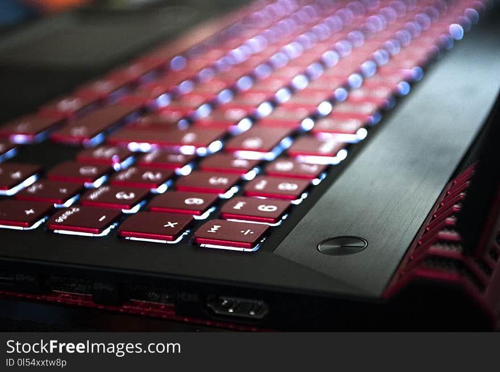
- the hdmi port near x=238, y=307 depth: 24.0 cm
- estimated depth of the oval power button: 24.4 cm
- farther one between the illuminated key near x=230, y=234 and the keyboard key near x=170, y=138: the keyboard key
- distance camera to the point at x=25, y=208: 27.2 cm
